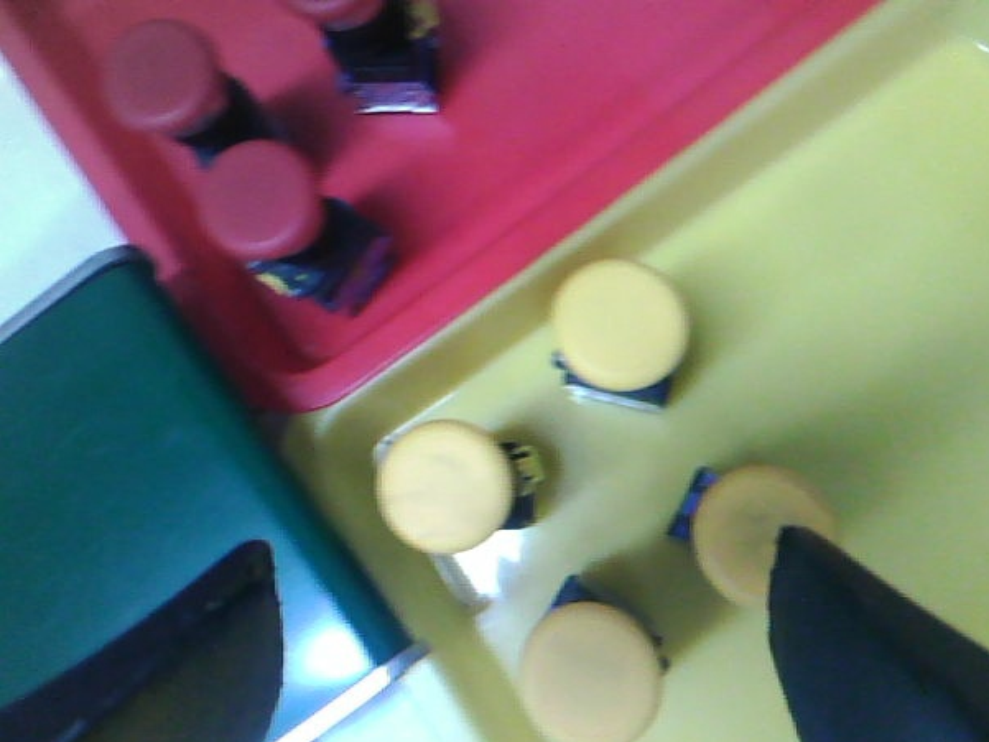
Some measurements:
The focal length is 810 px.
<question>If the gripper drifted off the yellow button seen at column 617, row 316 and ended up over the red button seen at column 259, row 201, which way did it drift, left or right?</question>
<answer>left</answer>
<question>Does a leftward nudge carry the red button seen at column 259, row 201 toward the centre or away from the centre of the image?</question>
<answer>away from the centre</answer>
